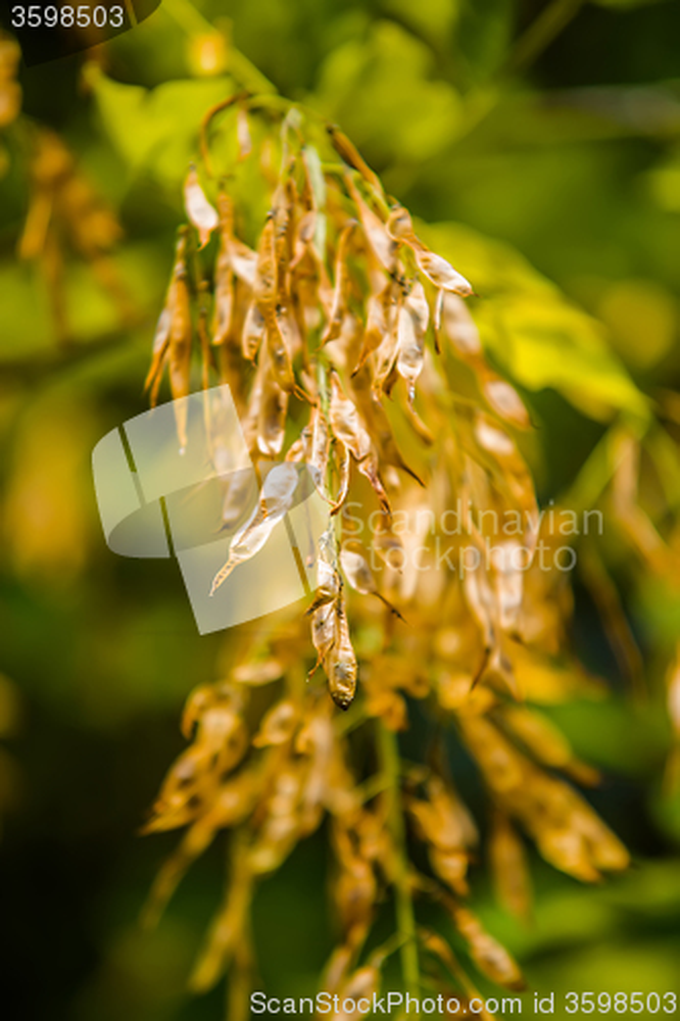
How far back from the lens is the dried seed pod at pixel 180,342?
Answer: 183 mm
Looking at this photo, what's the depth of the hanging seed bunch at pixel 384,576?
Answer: 200 mm
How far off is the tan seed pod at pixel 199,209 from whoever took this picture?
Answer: 179 mm
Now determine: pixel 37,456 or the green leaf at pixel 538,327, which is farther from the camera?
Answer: Pixel 37,456
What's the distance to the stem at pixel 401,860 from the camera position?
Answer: 205 mm
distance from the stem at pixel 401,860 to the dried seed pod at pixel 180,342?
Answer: 114 mm
